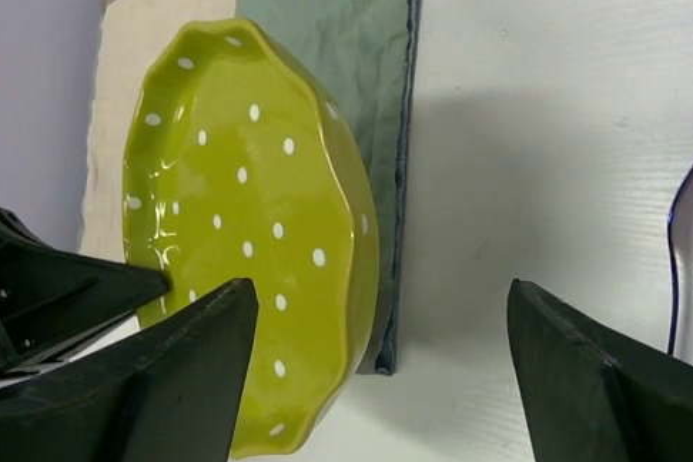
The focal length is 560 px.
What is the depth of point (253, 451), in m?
0.232
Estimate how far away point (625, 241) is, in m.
0.248
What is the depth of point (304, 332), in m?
0.228
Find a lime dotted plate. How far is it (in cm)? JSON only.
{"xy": [245, 178], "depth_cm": 25.3}
